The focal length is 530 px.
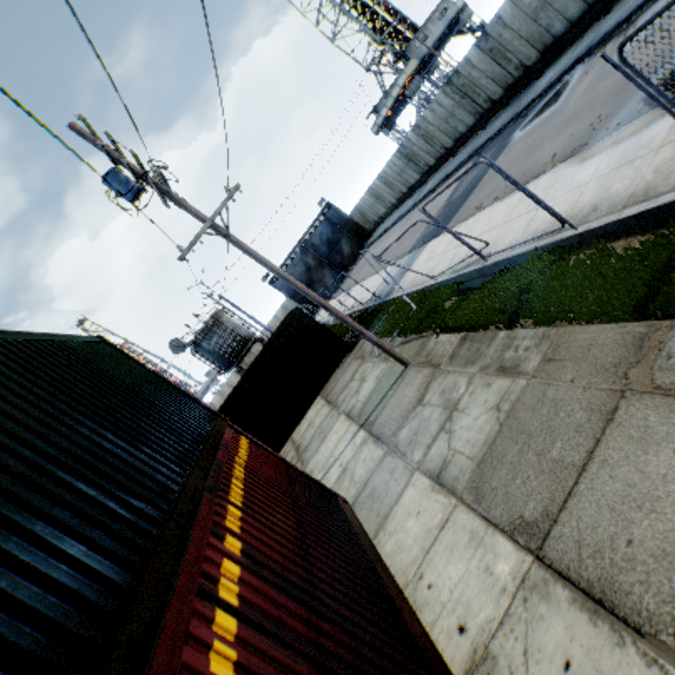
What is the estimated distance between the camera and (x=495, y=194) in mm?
17809

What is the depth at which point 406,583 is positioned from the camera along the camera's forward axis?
7.35m

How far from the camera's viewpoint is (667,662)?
3644 mm

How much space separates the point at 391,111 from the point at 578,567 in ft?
176

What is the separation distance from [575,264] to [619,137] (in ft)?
11.6

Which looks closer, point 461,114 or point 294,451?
point 294,451

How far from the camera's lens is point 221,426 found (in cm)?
1018

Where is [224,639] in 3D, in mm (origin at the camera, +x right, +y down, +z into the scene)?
(-679, 1845, 3535)

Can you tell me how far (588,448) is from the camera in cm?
559

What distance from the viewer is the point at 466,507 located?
23.3 ft

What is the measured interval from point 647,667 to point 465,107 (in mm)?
31347

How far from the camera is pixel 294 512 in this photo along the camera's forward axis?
7935 mm

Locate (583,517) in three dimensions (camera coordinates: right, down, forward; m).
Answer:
(2.36, 1.69, 5.09)

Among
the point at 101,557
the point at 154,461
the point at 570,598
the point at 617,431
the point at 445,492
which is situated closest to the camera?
the point at 101,557

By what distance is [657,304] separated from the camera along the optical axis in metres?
5.86

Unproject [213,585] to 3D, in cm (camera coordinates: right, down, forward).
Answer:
(-88, 178, 412)

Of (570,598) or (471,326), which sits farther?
(471,326)

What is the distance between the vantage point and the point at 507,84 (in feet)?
86.4

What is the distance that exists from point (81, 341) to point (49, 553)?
673 cm

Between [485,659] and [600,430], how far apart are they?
8.18 feet

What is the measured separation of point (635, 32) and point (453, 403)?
6274mm

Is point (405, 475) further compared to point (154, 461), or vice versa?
point (405, 475)

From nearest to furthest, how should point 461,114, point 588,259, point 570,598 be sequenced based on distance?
point 570,598 < point 588,259 < point 461,114
